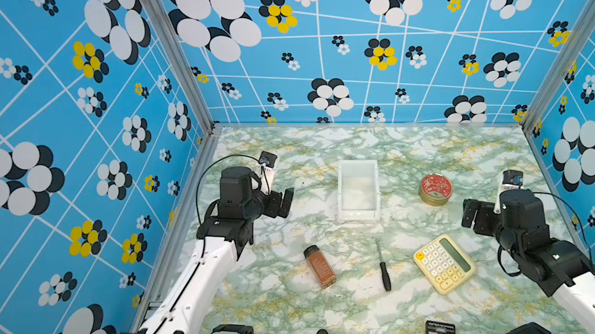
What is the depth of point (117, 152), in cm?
78.6
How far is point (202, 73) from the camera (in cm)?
109.8
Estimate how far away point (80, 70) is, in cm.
68.6
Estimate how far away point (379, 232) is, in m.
0.957
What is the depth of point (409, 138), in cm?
119.1
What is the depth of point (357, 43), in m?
1.021
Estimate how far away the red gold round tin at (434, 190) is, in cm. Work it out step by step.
Endpoints: (422, 202), (447, 177)
True span ≈ 11.0 cm
Span in the image = √((447 − 422)² + (202 − 177)²) = 35 px
Focal length ≈ 330 px
Depth = focal length × true span / span in the image = 330 × 11.0 / 35 = 103.7 cm
